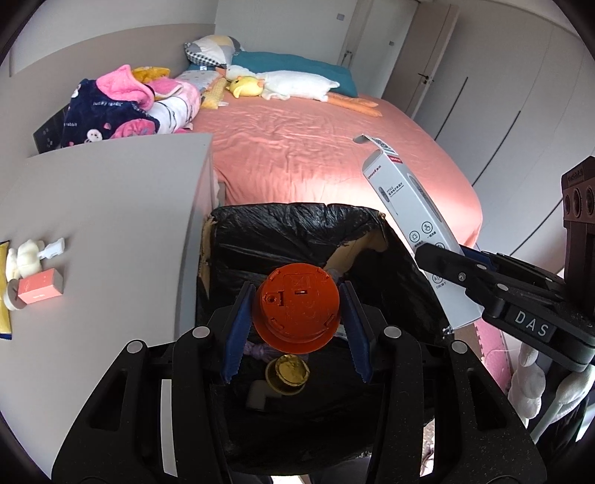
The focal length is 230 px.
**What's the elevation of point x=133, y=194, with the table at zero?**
0.0 centimeters

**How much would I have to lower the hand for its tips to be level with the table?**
5.7 centimeters

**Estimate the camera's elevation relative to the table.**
17.7 centimeters

